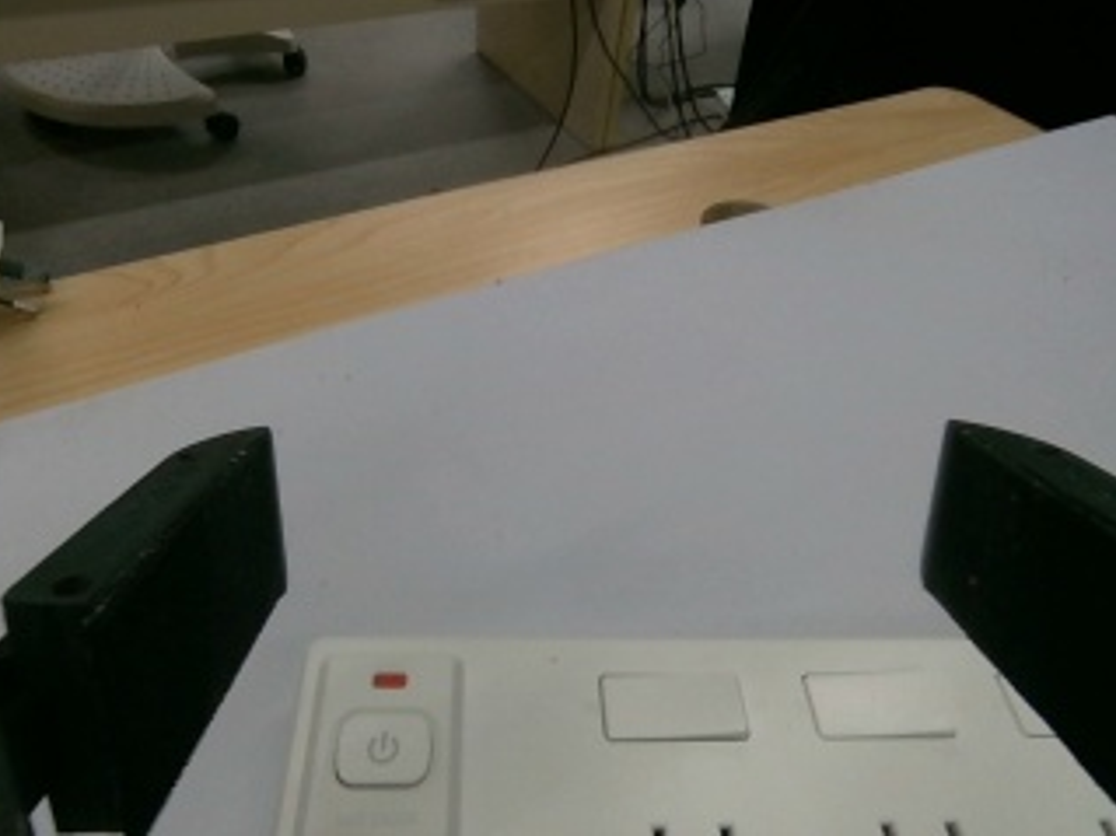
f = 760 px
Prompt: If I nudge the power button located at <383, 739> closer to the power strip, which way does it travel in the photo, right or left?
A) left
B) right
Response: B)

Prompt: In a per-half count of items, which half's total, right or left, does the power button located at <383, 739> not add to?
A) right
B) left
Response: A)

